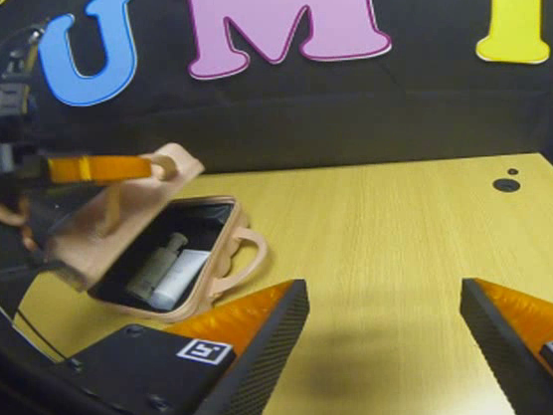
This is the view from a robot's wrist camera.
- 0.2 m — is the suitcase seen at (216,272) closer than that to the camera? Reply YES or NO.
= NO
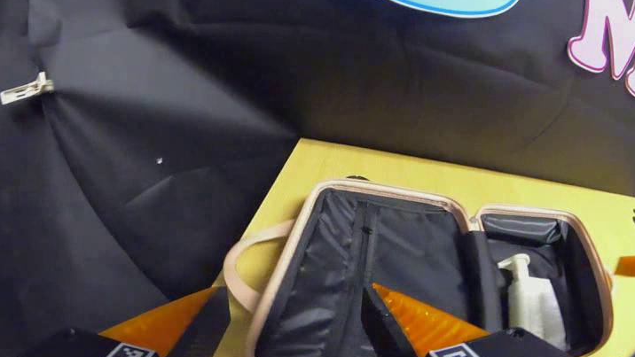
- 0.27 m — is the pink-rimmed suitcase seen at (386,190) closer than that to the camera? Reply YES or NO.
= NO
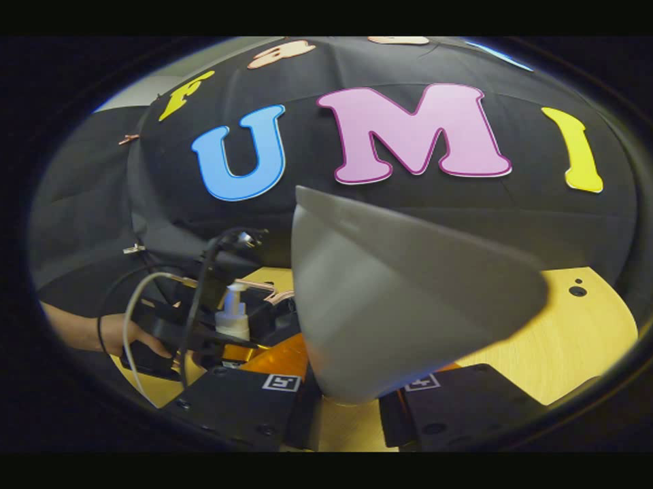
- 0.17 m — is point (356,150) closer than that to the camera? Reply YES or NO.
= NO
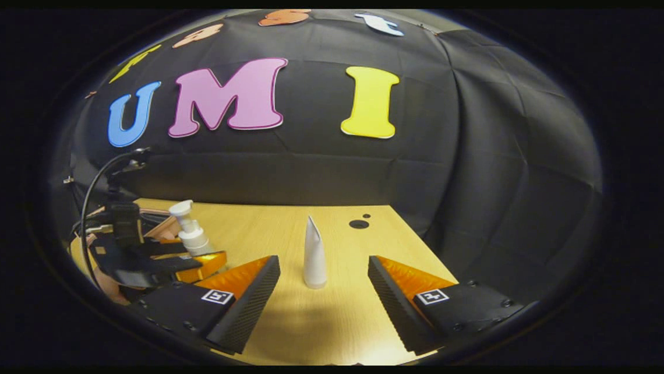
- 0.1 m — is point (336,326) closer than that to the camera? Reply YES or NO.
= NO
